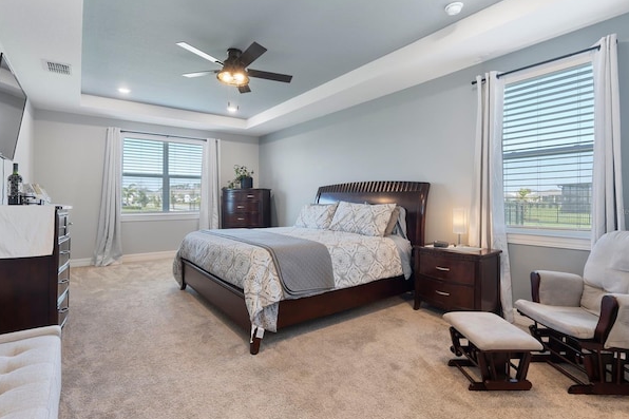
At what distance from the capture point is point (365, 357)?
2373 millimetres

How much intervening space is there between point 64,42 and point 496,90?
13.4 ft

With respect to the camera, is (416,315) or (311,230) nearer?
(416,315)

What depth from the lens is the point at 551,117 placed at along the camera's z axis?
2.95 metres

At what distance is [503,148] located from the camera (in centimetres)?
331

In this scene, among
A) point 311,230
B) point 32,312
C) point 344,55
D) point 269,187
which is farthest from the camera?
point 269,187

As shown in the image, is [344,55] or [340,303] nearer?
[340,303]

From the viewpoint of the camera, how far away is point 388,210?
3825 mm

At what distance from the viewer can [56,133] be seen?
17.2 ft

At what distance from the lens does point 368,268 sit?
10.6 feet

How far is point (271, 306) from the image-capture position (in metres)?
2.56

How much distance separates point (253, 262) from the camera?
101 inches

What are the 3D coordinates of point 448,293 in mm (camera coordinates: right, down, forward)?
(1322, 836, 3117)

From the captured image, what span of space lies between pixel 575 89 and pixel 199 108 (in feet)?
17.7

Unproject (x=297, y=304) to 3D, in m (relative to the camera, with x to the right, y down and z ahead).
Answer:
(-0.15, 0.82, 2.73)

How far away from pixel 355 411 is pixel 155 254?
18.1ft

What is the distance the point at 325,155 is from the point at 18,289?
4265mm

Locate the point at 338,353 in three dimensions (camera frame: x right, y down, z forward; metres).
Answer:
(0.18, 1.11, 2.44)

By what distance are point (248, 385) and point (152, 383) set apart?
2.02 ft

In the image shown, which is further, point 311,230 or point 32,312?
point 311,230

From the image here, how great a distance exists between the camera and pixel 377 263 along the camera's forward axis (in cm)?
331

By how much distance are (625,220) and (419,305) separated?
188 centimetres

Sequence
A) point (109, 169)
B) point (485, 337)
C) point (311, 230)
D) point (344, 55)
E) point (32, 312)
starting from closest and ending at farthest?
point (485, 337), point (32, 312), point (344, 55), point (311, 230), point (109, 169)
